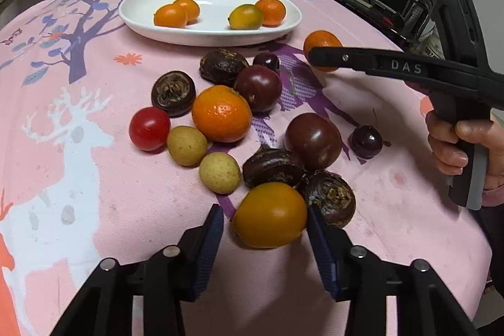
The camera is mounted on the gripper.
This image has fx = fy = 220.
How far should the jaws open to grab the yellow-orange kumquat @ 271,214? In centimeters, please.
4.0 cm
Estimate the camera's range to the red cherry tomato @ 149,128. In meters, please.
0.126 m
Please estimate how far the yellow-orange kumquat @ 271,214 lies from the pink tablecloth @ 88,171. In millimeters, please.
129 mm
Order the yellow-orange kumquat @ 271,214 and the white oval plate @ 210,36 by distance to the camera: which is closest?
the yellow-orange kumquat
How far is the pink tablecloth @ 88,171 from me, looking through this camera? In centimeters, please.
11.9 cm
